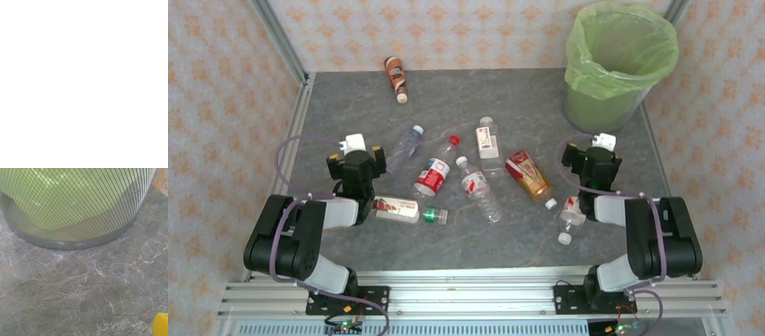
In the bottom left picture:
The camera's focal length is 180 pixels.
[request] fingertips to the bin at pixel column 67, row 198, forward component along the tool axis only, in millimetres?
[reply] Approximately 96 mm.
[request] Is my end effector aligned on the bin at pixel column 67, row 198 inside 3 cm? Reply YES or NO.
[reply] NO
